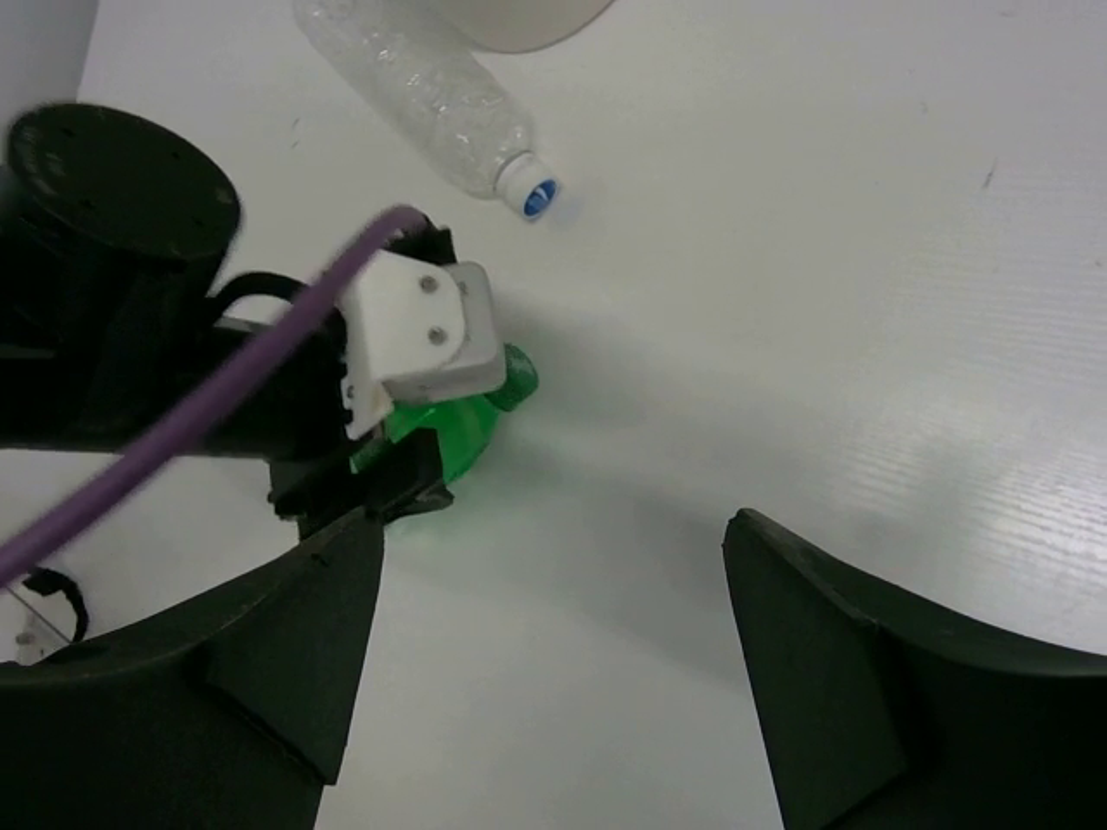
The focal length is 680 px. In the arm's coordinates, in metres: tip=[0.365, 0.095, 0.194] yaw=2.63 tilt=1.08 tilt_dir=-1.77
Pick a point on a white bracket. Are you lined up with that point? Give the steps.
White bracket: pixel (424, 334)
Going straight down, the gripper lands at: (766, 518)
Gap right in the picture: about -0.071 m
Gap up in the picture: about 0.062 m
Picture right, in the arm's axes = (cos(yaw), sin(yaw)) = (cos(2.63), sin(2.63)) = (-0.872, 0.490)
Picture up, in the arm's axes = (-sin(yaw), cos(yaw)) = (-0.490, -0.872)
Move = gap right * picture right + gap up * picture up = -0.071 * (-0.872, 0.490) + 0.062 * (-0.490, -0.872) = (0.032, -0.089) m
New position = tip + move = (0.365, 0.095) + (0.032, -0.089) = (0.397, 0.006) m
Length of the move = sqrt(0.032^2 + (-0.089)^2) = 0.095 m
Lined up (within 0.02 m)? 0.095 >= 0.02, so no
